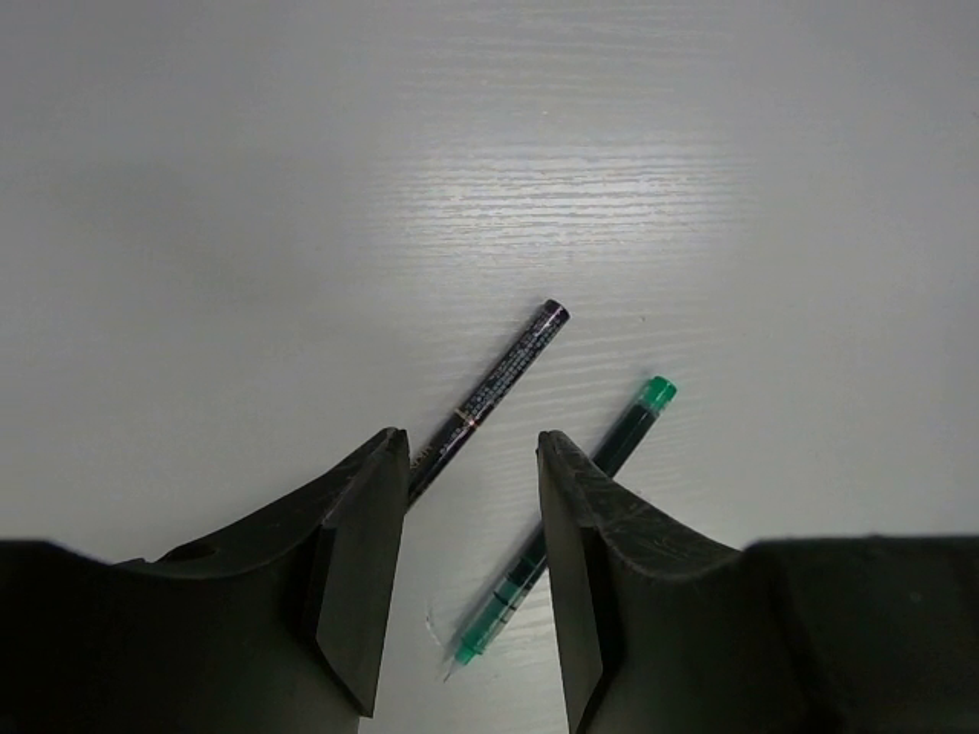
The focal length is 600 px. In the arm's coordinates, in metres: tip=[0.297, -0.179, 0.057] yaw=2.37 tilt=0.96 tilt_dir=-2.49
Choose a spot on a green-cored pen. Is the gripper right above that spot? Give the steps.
Green-cored pen: pixel (630, 428)
Going straight down, the gripper lands at: (448, 433)
Error right in the image ≈ 0.062 m
Error up in the image ≈ 0.001 m
Image right, in the arm's axes = (cos(yaw), sin(yaw)) = (cos(2.37), sin(2.37)) = (-0.717, 0.697)
Image up, in the arm's axes = (-sin(yaw), cos(yaw)) = (-0.697, -0.717)
Move = error right × image right + error up × image up = 0.062 × (-0.717, 0.697) + 0.001 × (-0.697, -0.717) = (-0.045, 0.042) m
New position = tip + move = (0.297, -0.179) + (-0.045, 0.042) = (0.252, -0.137) m
Length of the move = √((-0.045)² + 0.042²) = 0.062 m
Lined up (within 0.02 m)? 0.062 ≥ 0.02, so no
